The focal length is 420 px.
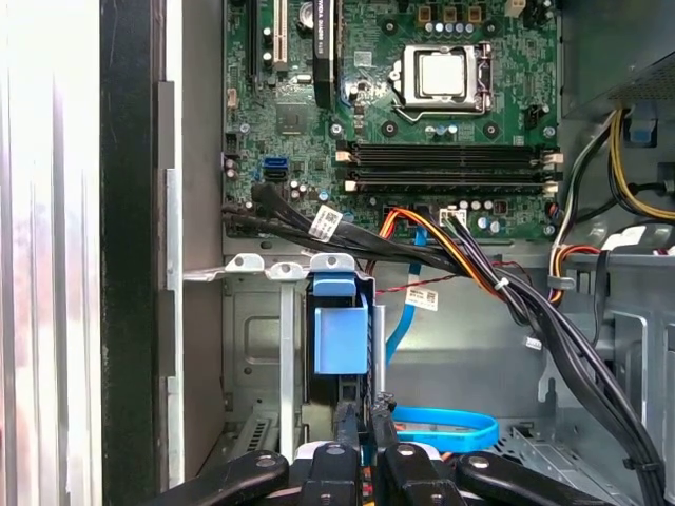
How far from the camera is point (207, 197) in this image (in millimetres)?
265

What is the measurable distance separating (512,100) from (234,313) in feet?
0.852

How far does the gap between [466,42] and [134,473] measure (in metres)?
0.328

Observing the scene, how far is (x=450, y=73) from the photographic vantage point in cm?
29.9

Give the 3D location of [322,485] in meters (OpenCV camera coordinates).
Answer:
(-0.003, 0.049, 0.090)

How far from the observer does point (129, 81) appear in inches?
5.70

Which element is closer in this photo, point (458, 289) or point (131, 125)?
point (131, 125)

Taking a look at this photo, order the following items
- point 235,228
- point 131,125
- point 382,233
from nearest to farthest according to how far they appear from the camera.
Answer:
point 131,125
point 382,233
point 235,228

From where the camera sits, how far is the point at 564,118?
316 mm

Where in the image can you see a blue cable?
[447,428]

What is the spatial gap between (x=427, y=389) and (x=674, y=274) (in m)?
0.180

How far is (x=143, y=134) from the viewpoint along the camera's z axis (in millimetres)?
145

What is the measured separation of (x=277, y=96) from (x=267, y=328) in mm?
171

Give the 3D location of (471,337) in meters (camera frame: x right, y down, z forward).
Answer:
(0.106, 0.062, 0.326)

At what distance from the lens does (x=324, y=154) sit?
302mm

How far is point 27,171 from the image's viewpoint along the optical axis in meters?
0.316

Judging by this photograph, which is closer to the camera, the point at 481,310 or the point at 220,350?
the point at 220,350

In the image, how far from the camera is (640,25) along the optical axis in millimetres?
236
